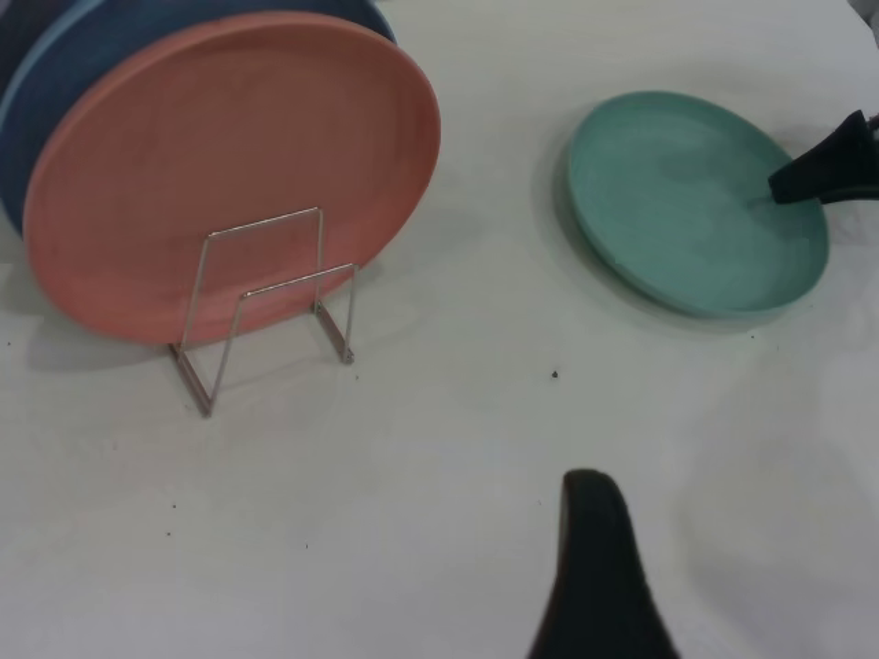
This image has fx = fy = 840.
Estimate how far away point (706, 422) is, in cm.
52.0
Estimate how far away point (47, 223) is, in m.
0.348
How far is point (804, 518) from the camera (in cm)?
50.4
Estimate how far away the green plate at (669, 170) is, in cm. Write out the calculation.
Real size ≈ 19.2 cm
Opposite edges: (578, 129), (814, 286)
Apparent size = √((814 − 578)² + (286 − 129)²) = 283 px
Depth = focal length × real size ÷ apparent size = 840 × 19.2 ÷ 283 = 57.0 cm
